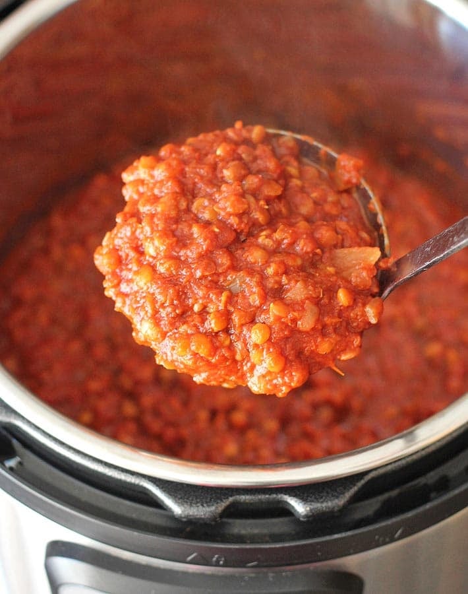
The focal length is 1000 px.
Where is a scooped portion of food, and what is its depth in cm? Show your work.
Location: (243, 261)
Edges: (124, 197), (372, 324)
Apparent span = √((372 - 124)² + (324 - 197)²) = 279 px
Physical span ≈ 9.2 cm
Distance = focal length × physical span / apparent span = 1000 × 9.2 / 279 = 33.0 cm
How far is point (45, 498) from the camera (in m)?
0.324
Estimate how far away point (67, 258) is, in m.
0.490
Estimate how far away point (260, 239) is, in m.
0.331
